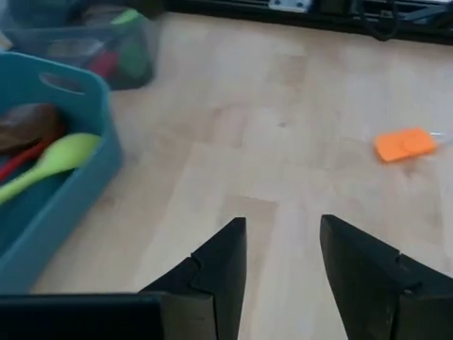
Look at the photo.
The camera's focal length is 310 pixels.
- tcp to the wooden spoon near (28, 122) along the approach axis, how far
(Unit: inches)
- Along where the gripper points, the separation between its tips and the wooden spoon near (28, 122) is 7.1 inches.
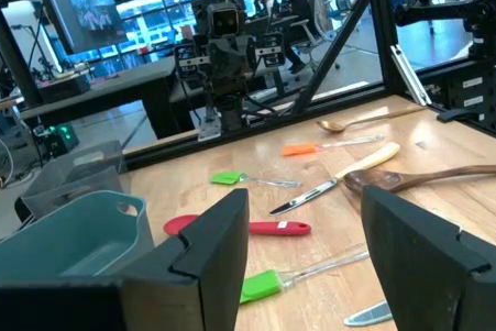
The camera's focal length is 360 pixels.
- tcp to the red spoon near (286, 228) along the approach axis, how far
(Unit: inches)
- Along where the gripper points, the separation between its tips and the red spoon near (286, 228) is 9.7 inches.
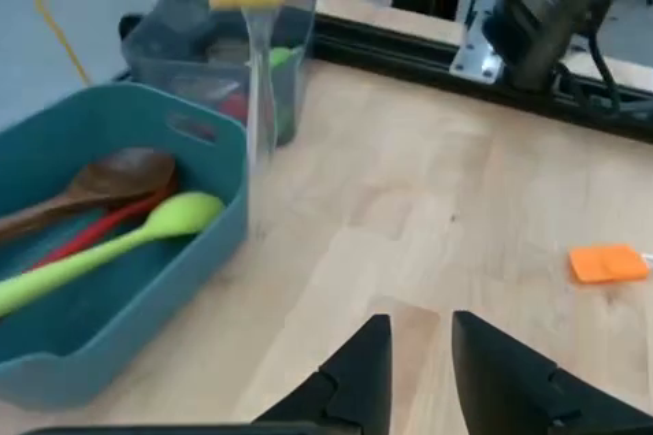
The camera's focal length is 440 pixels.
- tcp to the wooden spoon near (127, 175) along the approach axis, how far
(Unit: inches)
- Along where the gripper points, the separation between its tips and the wooden spoon near (127, 175) is 8.6 inches.
